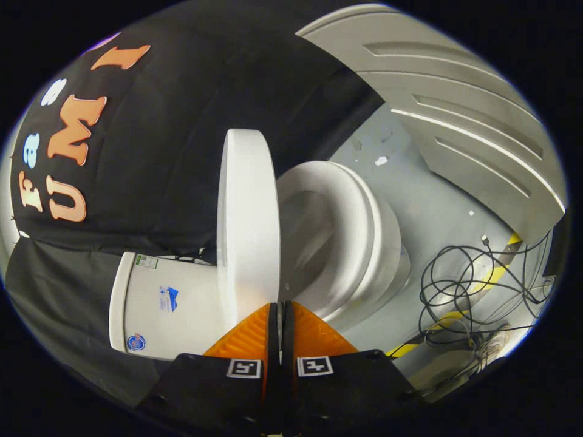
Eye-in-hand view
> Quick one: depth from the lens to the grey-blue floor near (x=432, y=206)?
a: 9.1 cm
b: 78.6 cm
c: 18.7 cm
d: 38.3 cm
d
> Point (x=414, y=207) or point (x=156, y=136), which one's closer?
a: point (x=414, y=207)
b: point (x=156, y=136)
a
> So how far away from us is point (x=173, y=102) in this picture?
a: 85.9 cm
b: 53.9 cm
b
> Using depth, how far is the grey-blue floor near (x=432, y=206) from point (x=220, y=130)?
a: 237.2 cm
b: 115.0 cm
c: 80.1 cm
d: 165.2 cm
c
